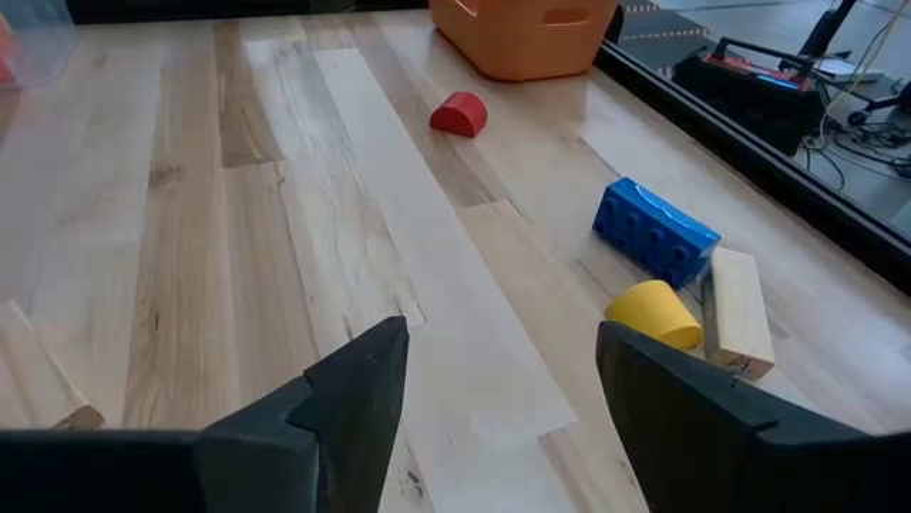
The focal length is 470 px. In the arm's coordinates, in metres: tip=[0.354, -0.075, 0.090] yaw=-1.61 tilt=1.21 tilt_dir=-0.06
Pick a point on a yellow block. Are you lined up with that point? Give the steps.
Yellow block: pixel (649, 308)
Going straight down, the gripper lands at: (475, 499)
Offset right in the picture ≈ 0.084 m
Offset up in the picture ≈ 0.081 m
Picture right, in the arm's axes = (cos(yaw), sin(yaw)) = (cos(-1.61), sin(-1.61)) = (-0.039, -0.999)
Picture up, in the arm's axes = (-sin(yaw), cos(yaw)) = (0.999, -0.039)
Move = offset right × picture right + offset up × picture up = 0.084 × (-0.039, -0.999) + 0.081 × (0.999, -0.039) = (0.078, -0.087) m
Target = tip + move = (0.354, -0.075) + (0.078, -0.087) = (0.432, -0.162) m
Distance to move = √(0.078² + (-0.087)²) = 0.117 m
Lined up (within 0.02 m)? 0.117 ≥ 0.02, so no
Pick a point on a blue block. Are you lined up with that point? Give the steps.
Blue block: pixel (669, 242)
Going straight down, the gripper lands at: (475, 499)
Offset right in the picture ≈ 0.104 m
Offset up in the picture ≈ 0.121 m
Picture right, in the arm's axes = (cos(yaw), sin(yaw)) = (cos(-1.61), sin(-1.61)) = (-0.039, -0.999)
Picture up, in the arm's axes = (-sin(yaw), cos(yaw)) = (0.999, -0.039)
Move = offset right × picture right + offset up × picture up = 0.104 × (-0.039, -0.999) + 0.121 × (0.999, -0.039) = (0.117, -0.109) m
Target = tip + move = (0.354, -0.075) + (0.117, -0.109) = (0.471, -0.184) m
Distance to move = √(0.117² + (-0.109)²) = 0.160 m
Lined up (within 0.02 m)? 0.160 ≥ 0.02, so no
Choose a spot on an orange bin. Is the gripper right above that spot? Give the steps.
Orange bin: pixel (527, 40)
Going straight down, the gripper lands at: (475, 499)
Offset right in the picture ≈ 0.046 m
Offset up in the picture ≈ 0.350 m
Picture right, in the arm's axes = (cos(yaw), sin(yaw)) = (cos(-1.61), sin(-1.61)) = (-0.039, -0.999)
Picture up, in the arm's axes = (-sin(yaw), cos(yaw)) = (0.999, -0.039)
Move = offset right × picture right + offset up × picture up = 0.046 × (-0.039, -0.999) + 0.350 × (0.999, -0.039) = (0.348, -0.060) m
Target = tip + move = (0.354, -0.075) + (0.348, -0.060) = (0.702, -0.135) m
Distance to move = √(0.348² + (-0.060)²) = 0.353 m
Lined up (within 0.02 m)? 0.353 ≥ 0.02, so no
